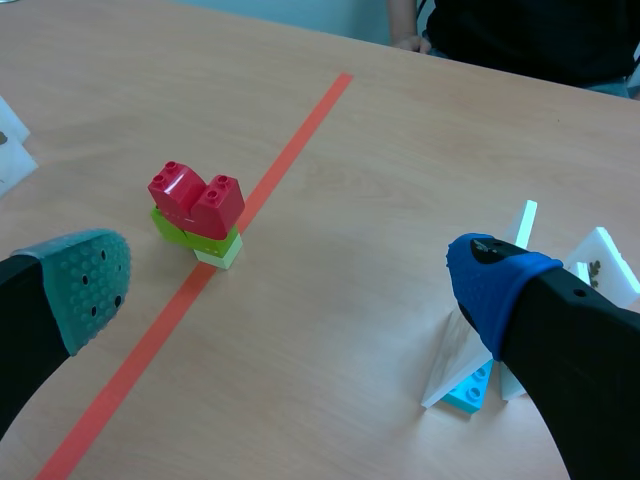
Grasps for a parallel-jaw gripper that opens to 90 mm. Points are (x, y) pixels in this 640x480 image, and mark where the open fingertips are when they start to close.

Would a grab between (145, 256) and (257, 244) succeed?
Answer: No

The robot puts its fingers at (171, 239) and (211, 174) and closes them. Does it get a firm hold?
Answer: Yes

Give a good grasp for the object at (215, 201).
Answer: [[149, 212], [251, 197]]

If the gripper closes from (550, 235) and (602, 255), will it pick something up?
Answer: No

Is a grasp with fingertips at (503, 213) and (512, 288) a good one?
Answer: Yes

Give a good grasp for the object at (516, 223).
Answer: [[481, 238], [532, 257]]

